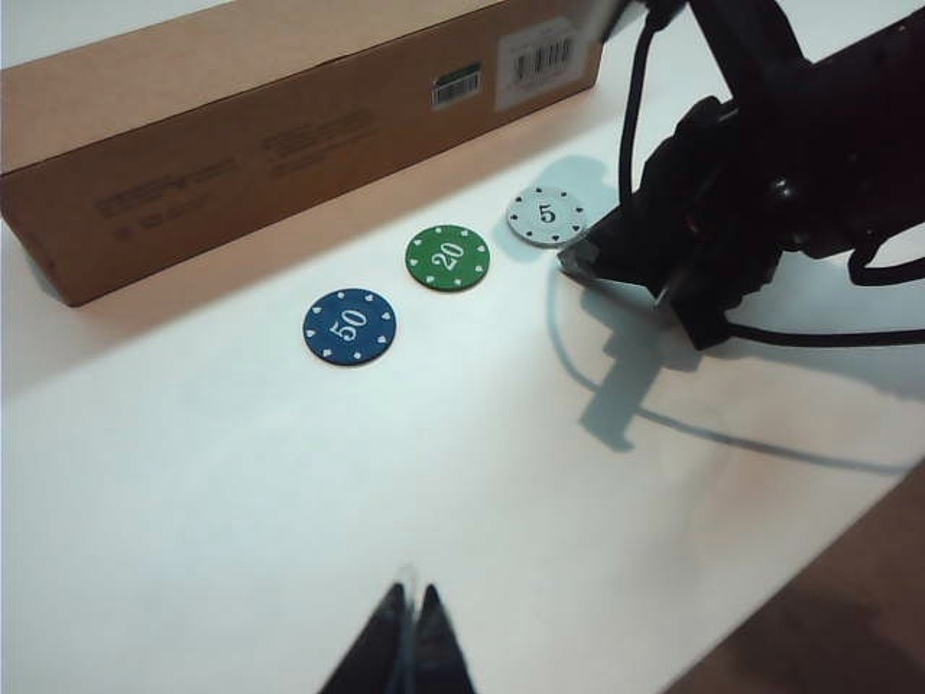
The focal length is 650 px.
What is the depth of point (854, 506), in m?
0.242
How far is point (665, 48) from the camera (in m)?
0.405
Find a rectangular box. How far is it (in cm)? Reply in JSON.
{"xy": [162, 140], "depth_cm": 25.0}
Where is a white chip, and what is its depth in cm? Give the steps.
Pixel: (547, 217)
Edge pixels: (508, 216), (584, 216)
Apparent size = 584 − 508 = 76 px
Physical size ≈ 3.7 cm
Depth = focal length × physical size ÷ apparent size = 650 × 3.7 ÷ 76 = 31.6 cm
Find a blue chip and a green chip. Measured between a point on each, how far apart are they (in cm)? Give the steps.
Blue chip: pixel (349, 328), depth ≈ 27.4 cm
Green chip: pixel (448, 256), depth ≈ 30.0 cm
Offset across the image ≈ 5.3 cm
Depth offset = 30.0 − 27.4 = 2.6 cm
Total distance = √(offset across the image² + depth offset²) = √(5.3² + 2.6²) = 5.9 cm
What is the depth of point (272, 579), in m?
0.218
